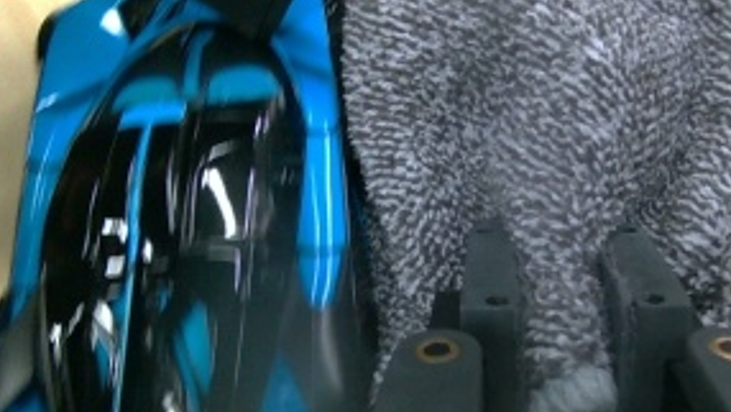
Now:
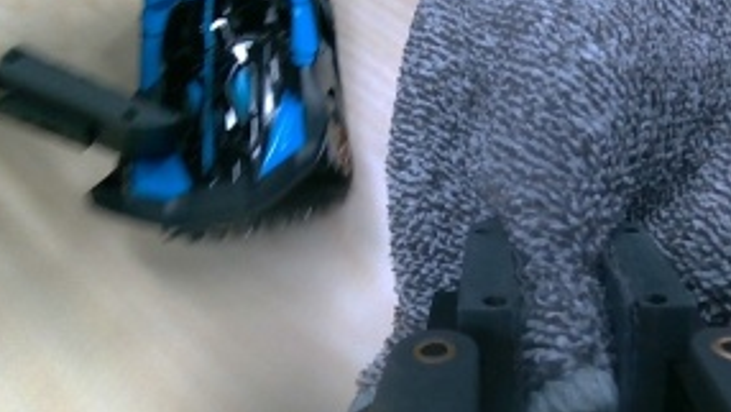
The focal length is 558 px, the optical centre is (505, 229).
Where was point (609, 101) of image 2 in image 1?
moved
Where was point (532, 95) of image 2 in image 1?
moved
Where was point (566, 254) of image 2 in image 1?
moved
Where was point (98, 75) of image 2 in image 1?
out of view
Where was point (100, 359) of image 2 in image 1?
out of view
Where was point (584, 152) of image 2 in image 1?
moved
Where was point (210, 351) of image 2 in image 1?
out of view
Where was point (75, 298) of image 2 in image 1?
out of view
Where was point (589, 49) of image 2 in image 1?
moved
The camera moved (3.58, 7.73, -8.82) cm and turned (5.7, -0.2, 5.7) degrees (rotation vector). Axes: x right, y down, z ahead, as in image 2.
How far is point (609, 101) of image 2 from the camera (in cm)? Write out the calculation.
Same point in image 1: it moved, so can't triangulate
Depth by eye ~ 8.5 cm
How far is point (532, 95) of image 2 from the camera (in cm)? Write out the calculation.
Same point in image 1: it moved, so can't triangulate
Depth by eye ~ 8.8 cm
